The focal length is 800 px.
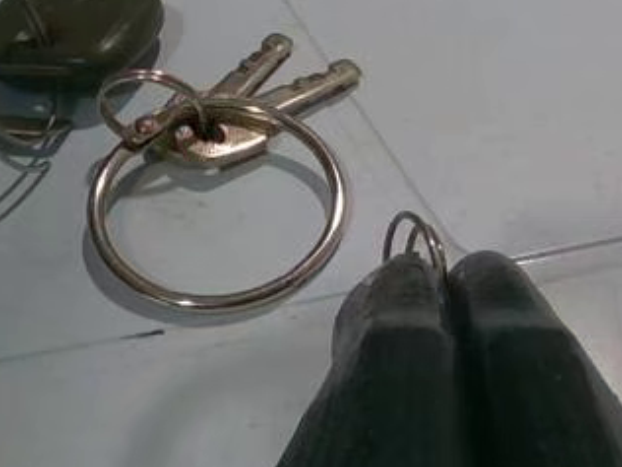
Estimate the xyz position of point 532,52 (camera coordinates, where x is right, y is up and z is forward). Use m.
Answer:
(0.044, 0.036, 0.159)

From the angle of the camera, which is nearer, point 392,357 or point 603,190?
point 392,357

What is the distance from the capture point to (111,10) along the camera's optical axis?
149 millimetres

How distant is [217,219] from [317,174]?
0.02m

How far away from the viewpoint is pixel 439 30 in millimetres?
164

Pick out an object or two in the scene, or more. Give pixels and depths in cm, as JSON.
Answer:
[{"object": "keys", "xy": [38, 58], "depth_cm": 14.4}]

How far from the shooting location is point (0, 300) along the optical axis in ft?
0.40

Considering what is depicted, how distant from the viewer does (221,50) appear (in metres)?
0.16

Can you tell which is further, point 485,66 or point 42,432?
point 485,66

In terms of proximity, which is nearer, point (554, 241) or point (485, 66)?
point (554, 241)

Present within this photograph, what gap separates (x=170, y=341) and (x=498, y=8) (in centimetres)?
10.2

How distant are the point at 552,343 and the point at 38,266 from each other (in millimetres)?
82

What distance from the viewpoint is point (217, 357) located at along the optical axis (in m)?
0.11

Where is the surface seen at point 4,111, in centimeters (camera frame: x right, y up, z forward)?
(-5.5, 2.2, 14.9)

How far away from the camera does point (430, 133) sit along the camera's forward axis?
5.62 inches

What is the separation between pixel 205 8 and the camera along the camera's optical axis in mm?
170

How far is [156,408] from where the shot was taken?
109mm

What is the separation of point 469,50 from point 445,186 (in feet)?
0.13
